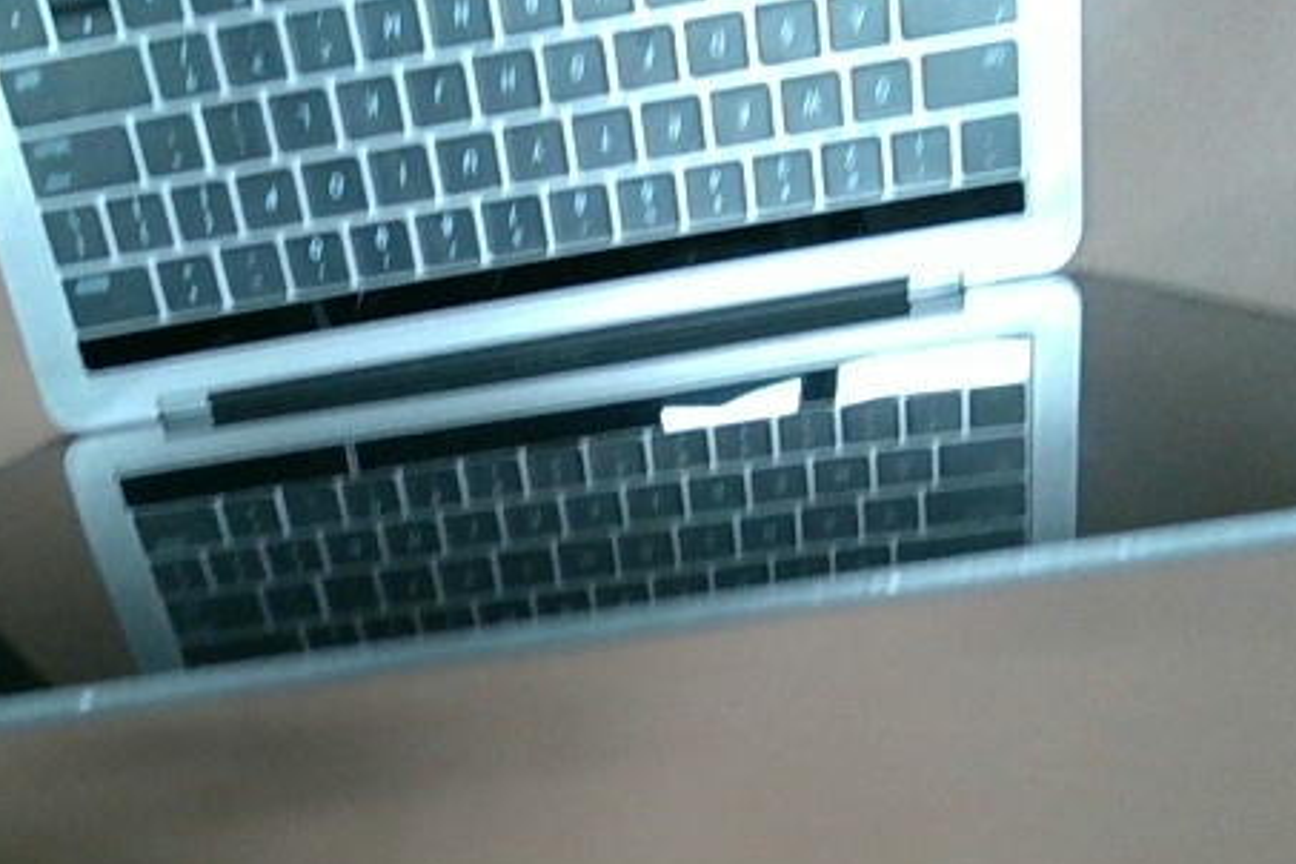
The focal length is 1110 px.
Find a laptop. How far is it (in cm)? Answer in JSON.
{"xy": [496, 253], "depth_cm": 31.1}
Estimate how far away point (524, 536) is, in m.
0.256
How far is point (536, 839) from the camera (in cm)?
38.2
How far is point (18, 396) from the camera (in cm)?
33.3
